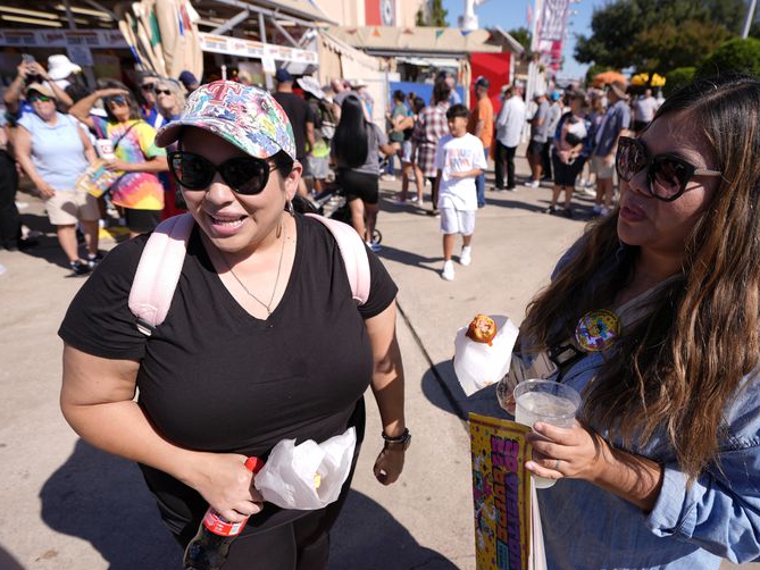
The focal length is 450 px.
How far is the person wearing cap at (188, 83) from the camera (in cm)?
542.2
